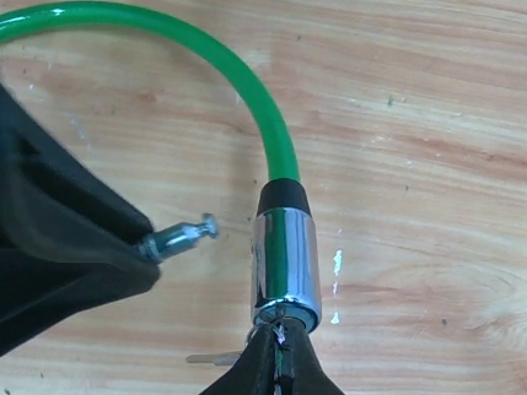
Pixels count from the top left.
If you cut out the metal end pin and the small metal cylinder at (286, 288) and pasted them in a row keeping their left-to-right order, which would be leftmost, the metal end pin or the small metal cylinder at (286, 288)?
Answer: the metal end pin
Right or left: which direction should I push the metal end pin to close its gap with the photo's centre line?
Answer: right
